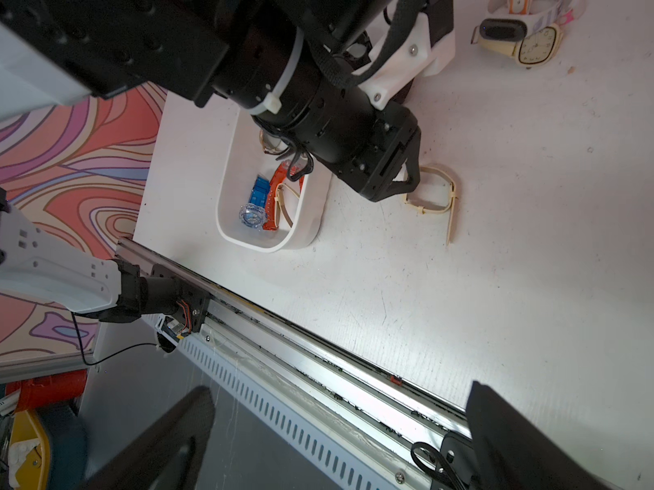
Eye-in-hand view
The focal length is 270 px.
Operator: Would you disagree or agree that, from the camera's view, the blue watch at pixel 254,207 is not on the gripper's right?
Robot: agree
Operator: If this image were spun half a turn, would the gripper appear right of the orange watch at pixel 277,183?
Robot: no
